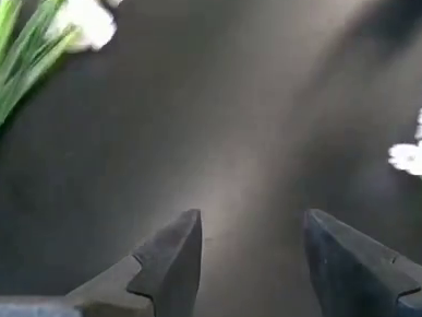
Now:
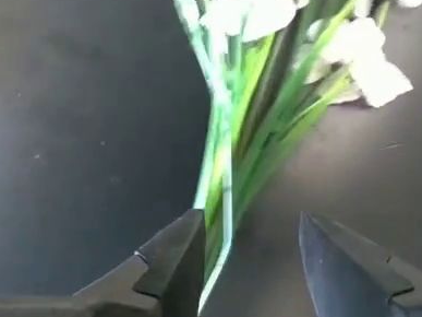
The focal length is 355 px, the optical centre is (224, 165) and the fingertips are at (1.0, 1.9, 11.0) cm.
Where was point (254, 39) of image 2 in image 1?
out of view
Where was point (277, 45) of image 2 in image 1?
[17, 5]
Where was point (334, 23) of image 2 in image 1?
out of view
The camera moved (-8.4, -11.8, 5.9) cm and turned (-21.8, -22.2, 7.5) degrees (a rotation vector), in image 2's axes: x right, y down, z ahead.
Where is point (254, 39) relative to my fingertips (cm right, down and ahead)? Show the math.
Same point in image 1: out of view, so can't triangulate
Depth ≈ 12.9 cm
Right of the camera = (x − centre x) × depth ÷ focal length = (254 − 224) × 12.9 ÷ 355 = 1.1 cm
Down from the camera = (y − centre y) × depth ÷ focal length = (39 − 165) × 12.9 ÷ 355 = -4.6 cm
From the fingertips = (right, down, depth) − fingertips = (1.1, -4.6, 12.9) − (1.0, 1.9, 11.0) = (0.1, -6.5, 1.9) cm
Between the fingers? no
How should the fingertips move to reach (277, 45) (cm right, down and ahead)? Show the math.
Same point in image 1: (17, 5)
Lens distortion: small
With the camera's turn undone = (17, 5) rotated by (21.8, 22.2, -7.5) degrees = (117, -128)
Disparity in y = -128 − 45 = -173 px
Pixels from centre = -128 − 165 = -293 px
Depth = (focal length × move down − pixels from centre × move ahead) ÷ disparity = (355 × (-11.8) − (-293) × 5.9) ÷ (-173) = (-4189 − (-1728.7)) ÷ (-173) = -2460.3 ÷ (-173) = 14.2 cm
Right of the camera = (x − centre x) × depth ÷ focal length = (277 − 224) × 14.2 ÷ 355 = 2.1 cm
Down from the camera = (y − centre y) × depth ÷ focal length = (45 − 165) × 14.2 ÷ 355 = -4.8 cm
From the fingertips = (right, down, depth) − fingertips = (2.1, -4.8, 14.2) − (1.0, 1.9, 11.0) = (1.1, -6.7, 3.2) cm
Between the fingers? no
